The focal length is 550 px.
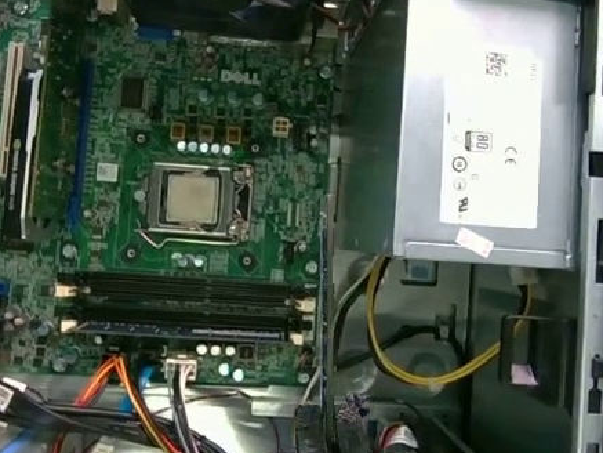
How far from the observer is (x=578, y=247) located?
23.5cm

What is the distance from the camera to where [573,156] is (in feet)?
0.773

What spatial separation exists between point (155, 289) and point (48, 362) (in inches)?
3.21

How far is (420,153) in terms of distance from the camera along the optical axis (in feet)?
0.754

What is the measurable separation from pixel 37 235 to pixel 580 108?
27.9cm

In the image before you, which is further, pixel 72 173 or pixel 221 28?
pixel 72 173

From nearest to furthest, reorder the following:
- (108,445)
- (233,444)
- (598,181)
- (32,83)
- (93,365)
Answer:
1. (598,181)
2. (32,83)
3. (108,445)
4. (93,365)
5. (233,444)

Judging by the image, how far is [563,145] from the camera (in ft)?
0.773

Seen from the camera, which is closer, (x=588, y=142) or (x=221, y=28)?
(x=588, y=142)

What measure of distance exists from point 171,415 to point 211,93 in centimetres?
20.6

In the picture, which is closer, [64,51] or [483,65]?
[483,65]

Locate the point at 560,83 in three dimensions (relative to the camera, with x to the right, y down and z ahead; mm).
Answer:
(113, -62, 237)

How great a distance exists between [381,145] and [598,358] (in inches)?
5.12

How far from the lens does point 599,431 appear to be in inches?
8.90

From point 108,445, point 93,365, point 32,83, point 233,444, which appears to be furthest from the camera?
point 233,444

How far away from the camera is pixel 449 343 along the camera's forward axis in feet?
1.267

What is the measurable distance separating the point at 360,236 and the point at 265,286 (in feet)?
0.291

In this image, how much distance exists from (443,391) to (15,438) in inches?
10.53

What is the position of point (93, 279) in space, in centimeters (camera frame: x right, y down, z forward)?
(-13.2, 3.4, 34.4)

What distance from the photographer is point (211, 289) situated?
0.353 meters

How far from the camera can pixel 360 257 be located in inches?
14.99

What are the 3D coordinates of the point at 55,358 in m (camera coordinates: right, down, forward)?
(-0.156, 0.084, 0.345)

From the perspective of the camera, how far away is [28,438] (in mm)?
291
